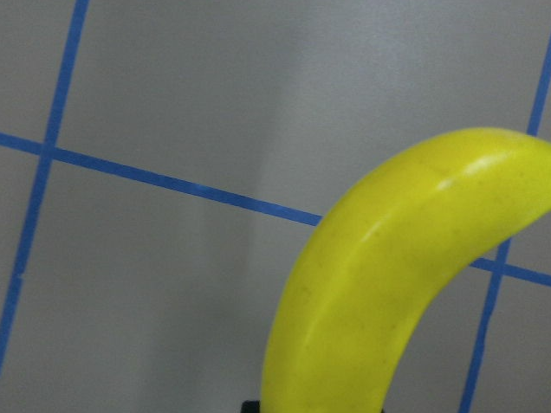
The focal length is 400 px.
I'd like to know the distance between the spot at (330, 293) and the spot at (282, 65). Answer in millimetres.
275 millimetres.
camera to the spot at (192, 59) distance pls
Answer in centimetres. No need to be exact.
33 centimetres.
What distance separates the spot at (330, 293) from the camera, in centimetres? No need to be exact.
10 centimetres.
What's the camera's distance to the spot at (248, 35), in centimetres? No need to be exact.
34 centimetres.
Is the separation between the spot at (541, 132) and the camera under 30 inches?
Yes.
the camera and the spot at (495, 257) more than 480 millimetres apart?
No.
